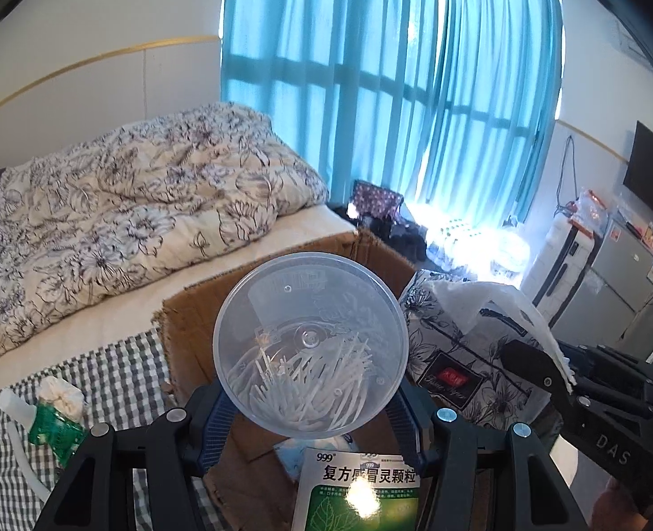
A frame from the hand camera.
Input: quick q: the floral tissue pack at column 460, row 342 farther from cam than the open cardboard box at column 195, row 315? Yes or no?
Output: No.
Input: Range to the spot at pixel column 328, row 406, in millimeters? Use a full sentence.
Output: Along the camera's viewing axis, the spot at pixel column 328, row 406 is 72mm out.
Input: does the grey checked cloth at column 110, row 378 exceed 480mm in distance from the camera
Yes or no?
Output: No.
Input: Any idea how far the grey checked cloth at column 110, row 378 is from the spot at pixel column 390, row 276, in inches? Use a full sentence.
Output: In the real scene, the grey checked cloth at column 110, row 378 and the spot at pixel column 390, row 276 are separated by 15.1in, point to point.
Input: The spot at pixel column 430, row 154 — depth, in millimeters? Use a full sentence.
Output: The distance between the lens and the spot at pixel column 430, row 154 is 2019mm.
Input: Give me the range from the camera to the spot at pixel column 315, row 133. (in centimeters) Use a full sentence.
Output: Seen from the camera, the spot at pixel column 315, row 133 lies at a depth of 144.4cm.
